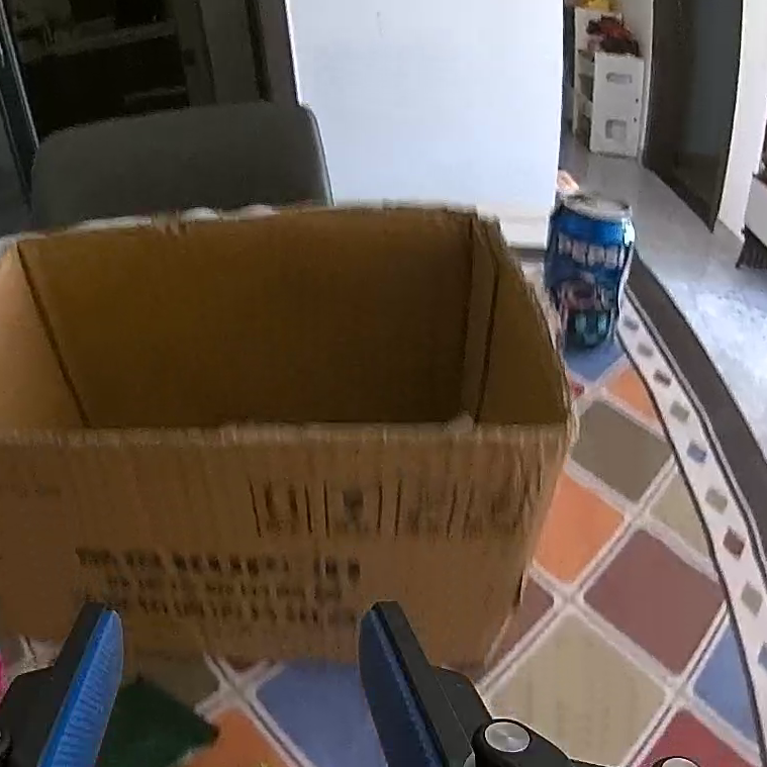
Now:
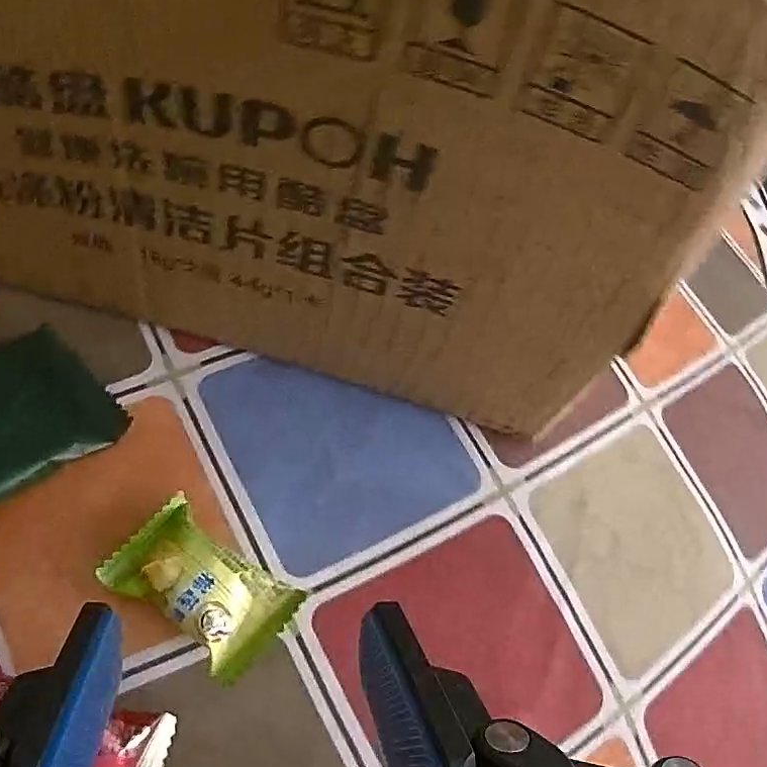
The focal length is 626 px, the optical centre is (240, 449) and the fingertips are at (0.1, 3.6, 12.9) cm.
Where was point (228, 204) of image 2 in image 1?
[249, 600]
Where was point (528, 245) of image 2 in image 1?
[427, 584]
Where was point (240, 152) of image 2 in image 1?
[250, 579]
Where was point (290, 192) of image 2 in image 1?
[284, 592]
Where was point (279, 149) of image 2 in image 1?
[272, 575]
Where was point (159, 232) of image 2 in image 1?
[209, 617]
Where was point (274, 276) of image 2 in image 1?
[285, 626]
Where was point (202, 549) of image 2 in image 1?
out of view
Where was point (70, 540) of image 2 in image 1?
out of view
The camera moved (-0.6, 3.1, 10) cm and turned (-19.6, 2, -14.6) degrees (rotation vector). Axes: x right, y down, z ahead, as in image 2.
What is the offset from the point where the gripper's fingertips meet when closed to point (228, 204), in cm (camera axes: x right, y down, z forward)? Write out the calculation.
Match in image 1: (249, 600)
Lens distortion: too large to triangulate
Estimated depth ≈ 13.5 cm
Right of the camera ≈ -0.3 cm
Down from the camera ≈ -5.6 cm
From the fingertips = (right, down, depth) - fingertips = (-0.3, -5.6, 13.5) - (0.1, 3.6, 12.9) = (-0.4, -9.2, 0.6) cm
Is that point where the fingertips would close? no
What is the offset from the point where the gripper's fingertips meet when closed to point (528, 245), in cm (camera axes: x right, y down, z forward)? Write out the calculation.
Match in image 1: (427, 584)
Lens distortion: too large to triangulate
Estimated depth ≈ 11.4 cm
Right of the camera ≈ 5.9 cm
Down from the camera ≈ -4.2 cm
From the fingertips = (right, down, depth) - fingertips = (5.9, -4.2, 11.4) - (0.1, 3.6, 12.9) = (5.8, -7.8, -1.5) cm
Is that point where the fingertips would close? no
